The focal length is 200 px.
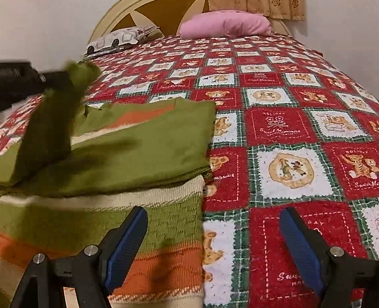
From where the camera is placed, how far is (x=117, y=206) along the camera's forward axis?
17.5cm

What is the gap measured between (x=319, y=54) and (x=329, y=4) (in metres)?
0.51

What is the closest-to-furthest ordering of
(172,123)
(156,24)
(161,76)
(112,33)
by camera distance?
(172,123), (161,76), (112,33), (156,24)

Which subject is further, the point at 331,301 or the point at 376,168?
the point at 376,168

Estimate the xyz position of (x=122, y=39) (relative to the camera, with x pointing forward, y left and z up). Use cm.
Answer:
(124.1, 50.9, 82.4)

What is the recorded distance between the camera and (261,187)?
17.5 centimetres

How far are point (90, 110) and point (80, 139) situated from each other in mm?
113

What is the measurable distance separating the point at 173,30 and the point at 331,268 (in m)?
1.80

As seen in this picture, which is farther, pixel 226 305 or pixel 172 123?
pixel 172 123

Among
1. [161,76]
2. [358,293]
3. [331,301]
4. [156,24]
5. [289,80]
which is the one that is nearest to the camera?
[331,301]

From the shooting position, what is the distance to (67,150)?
24.6 cm

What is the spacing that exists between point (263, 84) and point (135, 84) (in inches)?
12.51

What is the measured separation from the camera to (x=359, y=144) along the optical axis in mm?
192

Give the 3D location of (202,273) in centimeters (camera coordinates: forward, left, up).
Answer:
(11.9, -0.7, -8.1)

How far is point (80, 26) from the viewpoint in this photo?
1538 millimetres

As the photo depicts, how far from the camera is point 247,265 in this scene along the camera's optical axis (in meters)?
0.12

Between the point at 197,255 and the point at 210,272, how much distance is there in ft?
0.05

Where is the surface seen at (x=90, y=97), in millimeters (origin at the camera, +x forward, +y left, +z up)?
(500, 283, 157)

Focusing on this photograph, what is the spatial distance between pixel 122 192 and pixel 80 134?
0.635 feet

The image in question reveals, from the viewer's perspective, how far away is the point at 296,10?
114.1 centimetres

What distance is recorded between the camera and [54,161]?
0.785 feet

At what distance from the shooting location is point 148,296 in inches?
4.12

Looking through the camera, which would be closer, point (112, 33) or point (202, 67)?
point (202, 67)
